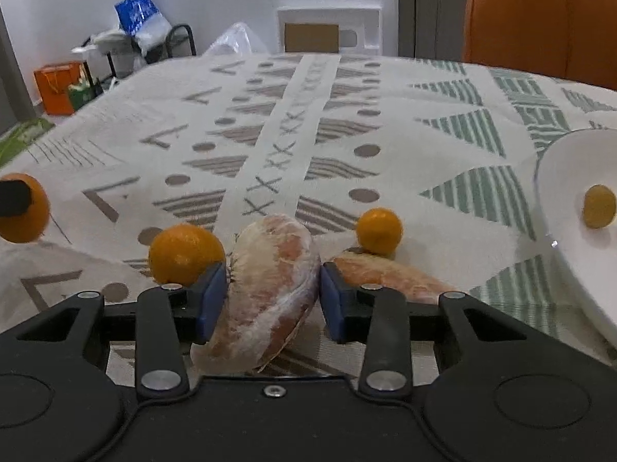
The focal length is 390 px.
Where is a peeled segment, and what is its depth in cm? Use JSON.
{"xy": [273, 261], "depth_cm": 12.5}
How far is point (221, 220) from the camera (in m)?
0.230
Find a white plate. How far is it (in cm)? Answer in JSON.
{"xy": [587, 252], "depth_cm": 16.3}
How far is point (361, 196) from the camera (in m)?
0.231
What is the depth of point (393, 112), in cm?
29.9
